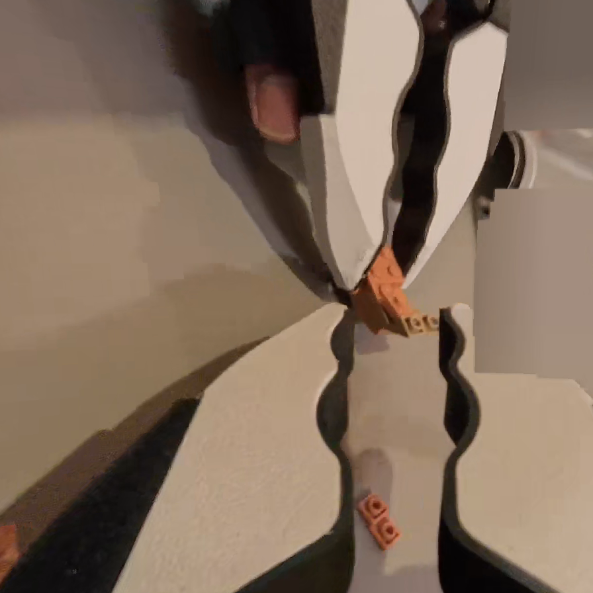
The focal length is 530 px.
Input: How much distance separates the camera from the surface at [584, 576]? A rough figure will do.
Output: 6cm
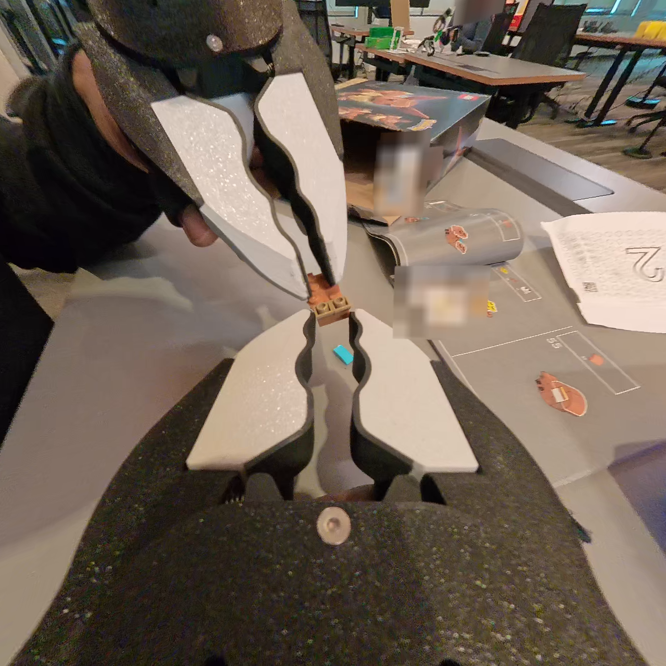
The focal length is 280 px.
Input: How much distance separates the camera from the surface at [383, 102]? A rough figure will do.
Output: 42cm
